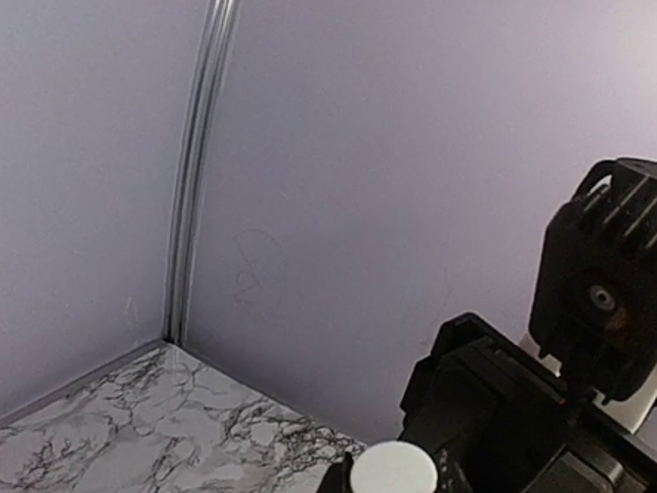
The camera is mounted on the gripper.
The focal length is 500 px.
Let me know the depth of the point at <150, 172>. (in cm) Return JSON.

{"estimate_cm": 74.9}

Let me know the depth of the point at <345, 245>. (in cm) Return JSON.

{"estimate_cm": 72.5}

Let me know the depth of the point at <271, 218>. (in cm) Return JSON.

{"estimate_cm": 77.5}

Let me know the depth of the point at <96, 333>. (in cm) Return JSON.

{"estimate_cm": 74.8}

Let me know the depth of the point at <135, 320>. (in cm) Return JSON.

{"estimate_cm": 82.6}

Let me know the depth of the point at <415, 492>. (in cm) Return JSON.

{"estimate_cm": 7.8}

